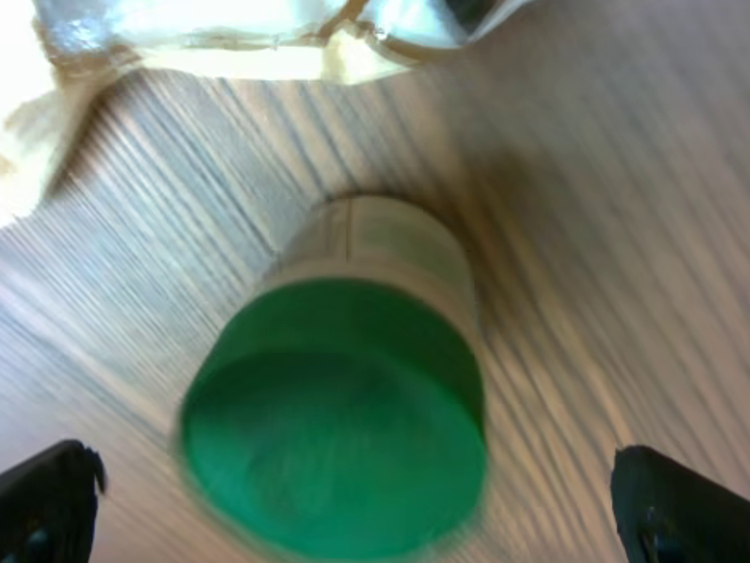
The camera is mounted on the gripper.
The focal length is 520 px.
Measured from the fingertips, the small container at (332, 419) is 1 cm away.
